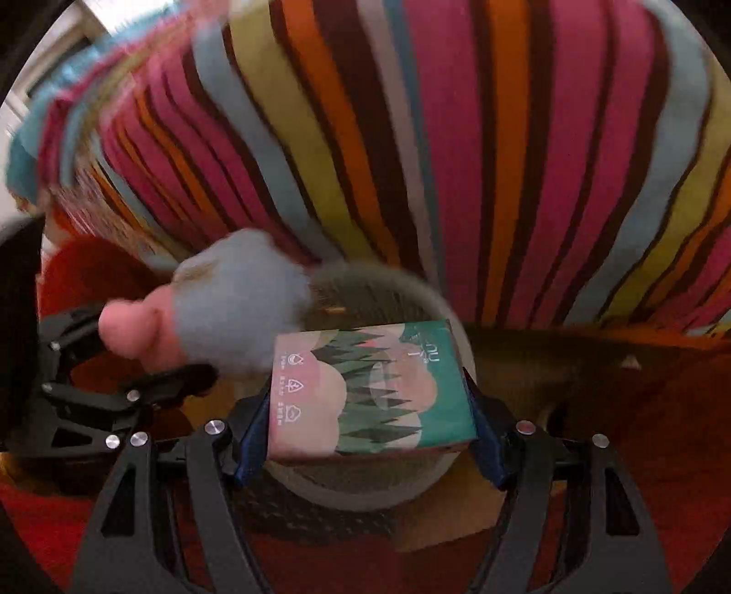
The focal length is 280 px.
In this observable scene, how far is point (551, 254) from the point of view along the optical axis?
178mm

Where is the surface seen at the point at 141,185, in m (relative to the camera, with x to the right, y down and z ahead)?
(-0.272, -0.136, 0.229)

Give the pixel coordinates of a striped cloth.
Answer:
[457, 160]

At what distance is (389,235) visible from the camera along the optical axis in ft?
0.71

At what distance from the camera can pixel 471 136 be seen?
12.3 centimetres

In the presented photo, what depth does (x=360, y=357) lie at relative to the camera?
0.10m

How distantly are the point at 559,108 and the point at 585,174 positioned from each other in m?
0.04

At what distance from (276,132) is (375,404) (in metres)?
0.17

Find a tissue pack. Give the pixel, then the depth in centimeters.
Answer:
(370, 389), 9.7 centimeters

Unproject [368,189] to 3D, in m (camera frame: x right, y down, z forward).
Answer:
(-0.002, -0.075, 0.180)

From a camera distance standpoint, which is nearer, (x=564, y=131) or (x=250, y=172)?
(x=564, y=131)

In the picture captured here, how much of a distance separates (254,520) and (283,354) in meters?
0.21

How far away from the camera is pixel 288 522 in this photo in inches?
7.35

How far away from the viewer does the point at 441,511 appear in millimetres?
372

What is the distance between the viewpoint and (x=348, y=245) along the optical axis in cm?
24.8

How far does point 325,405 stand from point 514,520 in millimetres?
71

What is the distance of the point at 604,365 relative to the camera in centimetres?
36.3

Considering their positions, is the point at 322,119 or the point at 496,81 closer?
the point at 496,81

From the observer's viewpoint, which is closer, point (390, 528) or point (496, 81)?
point (496, 81)
